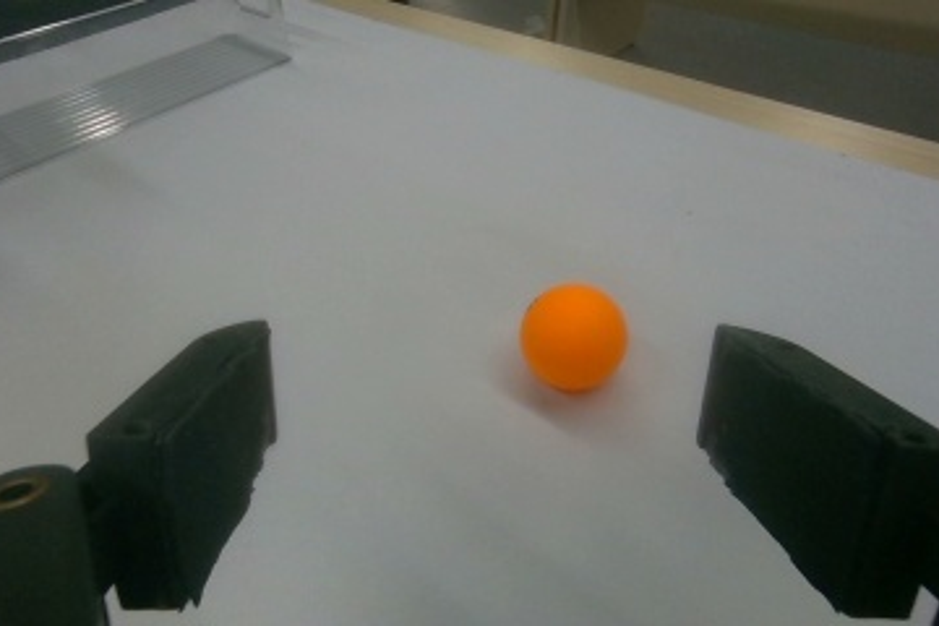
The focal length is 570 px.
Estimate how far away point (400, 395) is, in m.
0.231
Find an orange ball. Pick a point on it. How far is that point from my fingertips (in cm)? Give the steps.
Where the fingertips would meet: at (479, 345), depth ≈ 11.2 cm
Orange ball: at (572, 327), depth ≈ 20.5 cm
Forward = object depth - fingertip depth = 20.5 - 11.2 = 9.3 cm
Right of the fingertips ≈ 4.1 cm
Down from the fingertips ≈ -0.1 cm
Total distance = √(forward² + right² + down²) = √(9.3² + 4.1² + (-0.1)²) = 10.2 cm
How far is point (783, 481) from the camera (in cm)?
7.9
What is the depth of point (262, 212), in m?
0.320
